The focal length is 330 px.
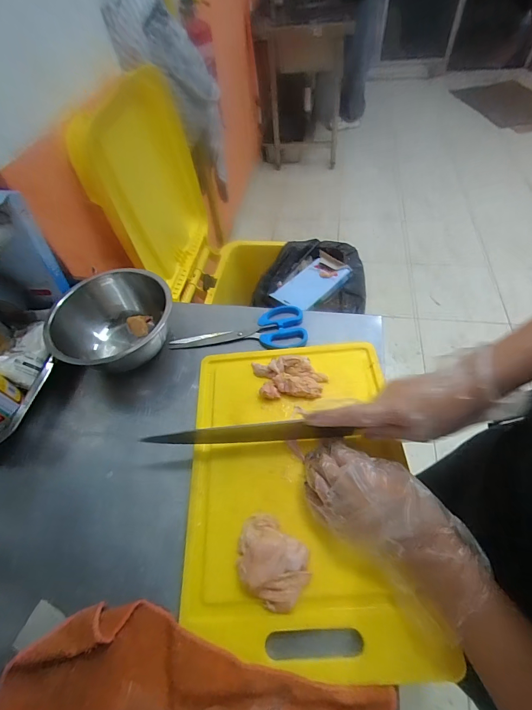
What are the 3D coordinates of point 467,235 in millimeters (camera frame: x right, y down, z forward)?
(1153, -684, 1901)

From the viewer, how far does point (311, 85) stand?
2.133m

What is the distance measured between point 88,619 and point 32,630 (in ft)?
0.171

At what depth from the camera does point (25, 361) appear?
0.472 metres

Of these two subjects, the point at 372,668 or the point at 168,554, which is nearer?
the point at 372,668

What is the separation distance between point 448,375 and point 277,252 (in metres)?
0.791

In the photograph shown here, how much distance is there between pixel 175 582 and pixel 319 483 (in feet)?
0.587

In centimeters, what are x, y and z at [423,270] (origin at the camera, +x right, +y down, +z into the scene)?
(80.1, -42.9, 168.9)

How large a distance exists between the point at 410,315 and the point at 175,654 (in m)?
1.550

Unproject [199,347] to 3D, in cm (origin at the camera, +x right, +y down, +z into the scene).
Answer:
(-10.1, -1.2, 50.7)

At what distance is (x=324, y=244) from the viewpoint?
1.008m

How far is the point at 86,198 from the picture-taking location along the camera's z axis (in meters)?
0.590

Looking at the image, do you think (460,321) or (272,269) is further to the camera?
(460,321)

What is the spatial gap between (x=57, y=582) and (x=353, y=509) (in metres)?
0.314

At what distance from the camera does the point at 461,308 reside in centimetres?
156.1

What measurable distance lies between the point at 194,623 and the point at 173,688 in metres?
0.044

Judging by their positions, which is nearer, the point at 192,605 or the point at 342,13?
the point at 192,605

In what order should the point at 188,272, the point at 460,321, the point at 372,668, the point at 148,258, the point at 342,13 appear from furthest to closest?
the point at 342,13, the point at 460,321, the point at 188,272, the point at 148,258, the point at 372,668

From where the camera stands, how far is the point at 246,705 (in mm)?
277

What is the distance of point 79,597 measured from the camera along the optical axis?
0.332 meters

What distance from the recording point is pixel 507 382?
292 mm

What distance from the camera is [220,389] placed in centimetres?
44.8

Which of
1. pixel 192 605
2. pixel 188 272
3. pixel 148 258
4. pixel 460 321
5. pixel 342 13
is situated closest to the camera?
pixel 192 605
